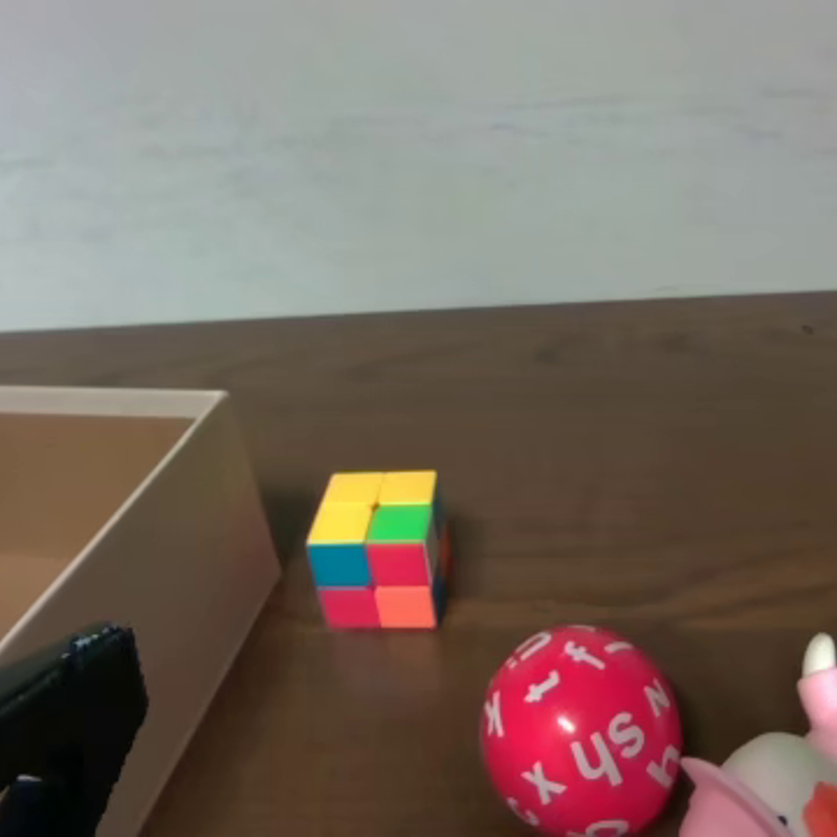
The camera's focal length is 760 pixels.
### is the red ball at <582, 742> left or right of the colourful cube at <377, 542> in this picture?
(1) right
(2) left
(1) right

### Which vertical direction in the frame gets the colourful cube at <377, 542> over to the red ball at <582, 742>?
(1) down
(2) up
(1) down

